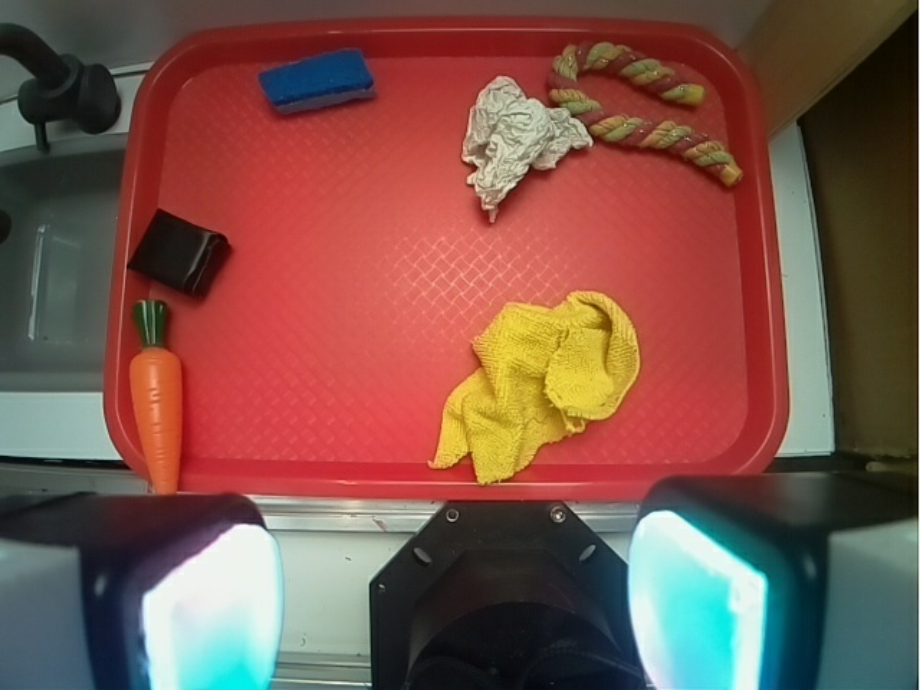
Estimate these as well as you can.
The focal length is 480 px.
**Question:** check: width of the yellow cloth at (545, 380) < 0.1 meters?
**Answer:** Yes

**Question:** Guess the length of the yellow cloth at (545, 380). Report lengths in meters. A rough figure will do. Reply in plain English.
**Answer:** The longest measurement of the yellow cloth at (545, 380) is around 0.12 meters.

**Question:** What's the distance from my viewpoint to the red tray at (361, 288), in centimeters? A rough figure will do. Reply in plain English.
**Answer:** The estimated depth of the red tray at (361, 288) from the camera is 29 centimeters.

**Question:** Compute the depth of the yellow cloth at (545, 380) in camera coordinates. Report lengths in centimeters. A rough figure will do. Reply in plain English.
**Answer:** The yellow cloth at (545, 380) lies at roughly 26 centimeters from the camera.

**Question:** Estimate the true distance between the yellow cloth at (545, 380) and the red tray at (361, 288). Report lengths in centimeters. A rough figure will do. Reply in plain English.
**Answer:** As the crow flies, the yellow cloth at (545, 380) to the red tray at (361, 288) is 12 centimeters.

